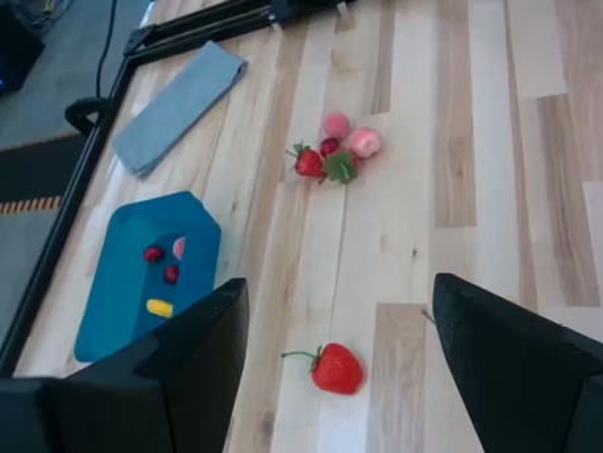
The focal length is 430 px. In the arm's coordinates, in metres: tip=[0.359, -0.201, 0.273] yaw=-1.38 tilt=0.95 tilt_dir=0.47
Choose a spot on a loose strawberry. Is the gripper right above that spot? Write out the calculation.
Loose strawberry: pixel (335, 369)
Going straight down, the gripper lands at: (444, 419)
Error right in the image ≈ -0.081 m
Error up in the image ≈ 0.040 m
Image right, in the arm's axes = (cos(yaw), sin(yaw)) = (cos(-1.38), sin(-1.38)) = (0.190, -0.982)
Image up, in the arm's axes = (-sin(yaw), cos(yaw)) = (0.982, 0.190)
Move = error right × image right + error up × image up = -0.081 × (0.190, -0.982) + 0.040 × (0.982, 0.190) = (0.024, 0.087) m
Goal = tip + move = (0.359, -0.201) + (0.024, 0.087) = (0.383, -0.114) m
Distance to move = √(0.024² + 0.087²) = 0.090 m
Lined up (within 0.02 m)? 0.090 ≥ 0.02, so no
